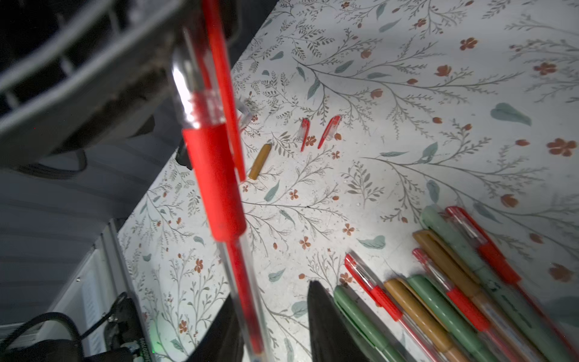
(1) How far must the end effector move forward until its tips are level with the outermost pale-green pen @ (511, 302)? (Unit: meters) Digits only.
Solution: 0.037
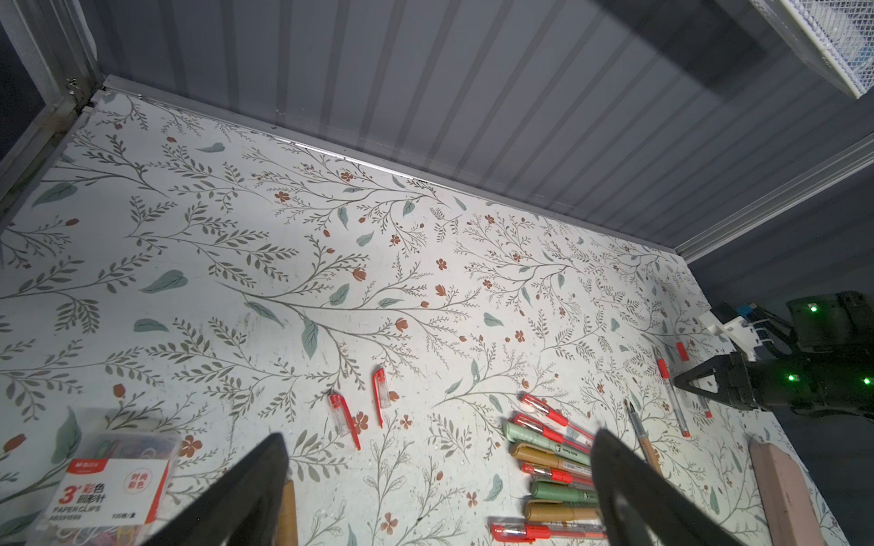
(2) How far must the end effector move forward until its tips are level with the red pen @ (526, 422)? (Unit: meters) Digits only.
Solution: 0.179
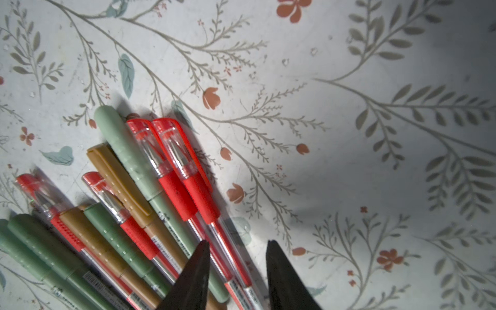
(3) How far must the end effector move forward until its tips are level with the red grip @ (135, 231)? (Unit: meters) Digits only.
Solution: 0.016
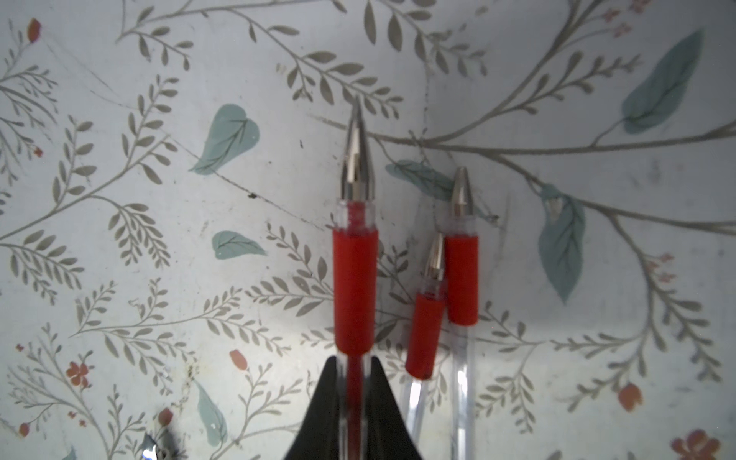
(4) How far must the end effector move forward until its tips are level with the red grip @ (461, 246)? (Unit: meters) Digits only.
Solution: 0.013
